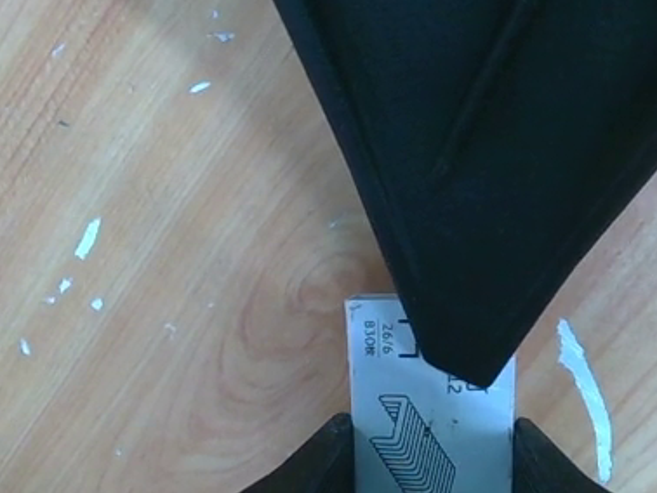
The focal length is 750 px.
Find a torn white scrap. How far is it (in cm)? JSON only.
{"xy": [570, 354], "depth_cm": 15.2}
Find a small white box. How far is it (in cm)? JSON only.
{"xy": [433, 424], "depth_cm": 13.6}
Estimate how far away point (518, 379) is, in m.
0.153
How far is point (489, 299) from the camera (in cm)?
11.4
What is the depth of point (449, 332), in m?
0.118
